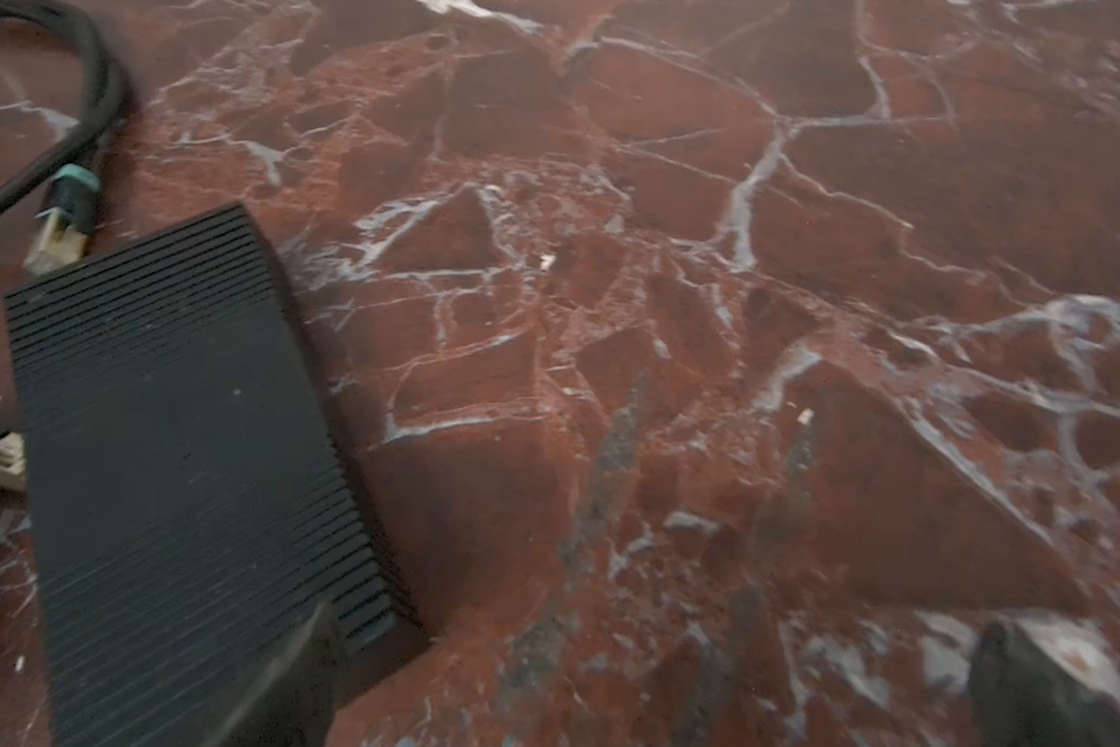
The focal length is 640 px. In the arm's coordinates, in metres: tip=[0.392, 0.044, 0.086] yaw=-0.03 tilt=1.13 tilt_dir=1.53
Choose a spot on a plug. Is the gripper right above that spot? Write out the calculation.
Plug: pixel (68, 219)
Going straight down, the gripper lands at: (630, 717)
Gap right in the picture ≈ -0.196 m
Gap up in the picture ≈ 0.137 m
Picture right, in the arm's axes = (cos(yaw), sin(yaw)) = (cos(-0.03), sin(-0.03)) = (1.000, -0.030)
Picture up, in the arm's axes = (-sin(yaw), cos(yaw)) = (0.030, 1.000)
Move = gap right × picture right + gap up × picture up = -0.196 × (1.000, -0.030) + 0.137 × (0.030, 1.000) = (-0.192, 0.143) m
Target = tip + move = (0.392, 0.044) + (-0.192, 0.143) = (0.200, 0.187) m
Distance to move = √((-0.192)² + 0.143²) = 0.239 m
Lined up (within 0.02 m)? 0.239 ≥ 0.02, so no
